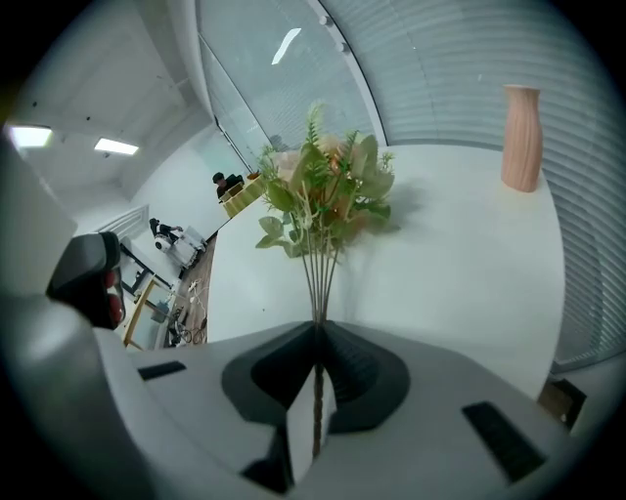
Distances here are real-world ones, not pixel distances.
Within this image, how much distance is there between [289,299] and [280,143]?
125.6 cm

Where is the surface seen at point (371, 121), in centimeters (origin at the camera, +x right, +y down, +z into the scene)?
(18.8, -42.2, 38.2)

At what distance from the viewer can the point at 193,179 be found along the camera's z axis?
105.90 inches

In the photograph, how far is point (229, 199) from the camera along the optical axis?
1878 mm

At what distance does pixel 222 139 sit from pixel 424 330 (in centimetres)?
427.9

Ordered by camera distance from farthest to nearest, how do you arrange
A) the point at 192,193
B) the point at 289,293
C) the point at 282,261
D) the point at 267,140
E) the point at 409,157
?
1. the point at 192,193
2. the point at 267,140
3. the point at 409,157
4. the point at 282,261
5. the point at 289,293

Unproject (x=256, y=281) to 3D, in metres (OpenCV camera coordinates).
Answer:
(-0.089, 0.052, 0.216)

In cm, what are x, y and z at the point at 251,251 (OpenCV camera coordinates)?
(-13.1, 0.7, 29.3)

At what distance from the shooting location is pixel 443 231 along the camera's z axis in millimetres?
134

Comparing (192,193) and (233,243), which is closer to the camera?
(233,243)

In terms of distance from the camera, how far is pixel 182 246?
9.327ft

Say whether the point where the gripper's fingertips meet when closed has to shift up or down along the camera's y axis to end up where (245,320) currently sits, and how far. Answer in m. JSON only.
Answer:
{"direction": "down", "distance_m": 0.042}

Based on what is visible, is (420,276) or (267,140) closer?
(420,276)

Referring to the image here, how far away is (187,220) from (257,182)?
2571 millimetres

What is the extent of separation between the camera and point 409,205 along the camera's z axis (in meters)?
0.186

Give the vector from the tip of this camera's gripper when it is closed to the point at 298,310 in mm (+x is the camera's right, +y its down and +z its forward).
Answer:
(-10, 14, 47)

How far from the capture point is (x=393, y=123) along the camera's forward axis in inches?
13.17

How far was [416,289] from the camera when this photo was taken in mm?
114

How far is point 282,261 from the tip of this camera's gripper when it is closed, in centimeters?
13.1

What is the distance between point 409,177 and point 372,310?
0.252 metres

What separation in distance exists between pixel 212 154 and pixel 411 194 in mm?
4121

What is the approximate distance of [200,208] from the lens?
3041 millimetres

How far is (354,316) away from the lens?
126 millimetres

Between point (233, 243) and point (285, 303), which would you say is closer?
point (285, 303)

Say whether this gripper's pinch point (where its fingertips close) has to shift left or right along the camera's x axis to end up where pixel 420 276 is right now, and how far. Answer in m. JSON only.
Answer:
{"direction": "right", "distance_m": 0.105}

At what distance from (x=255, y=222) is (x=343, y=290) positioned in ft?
1.165

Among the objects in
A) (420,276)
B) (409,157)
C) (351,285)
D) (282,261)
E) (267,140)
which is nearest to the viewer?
(420,276)
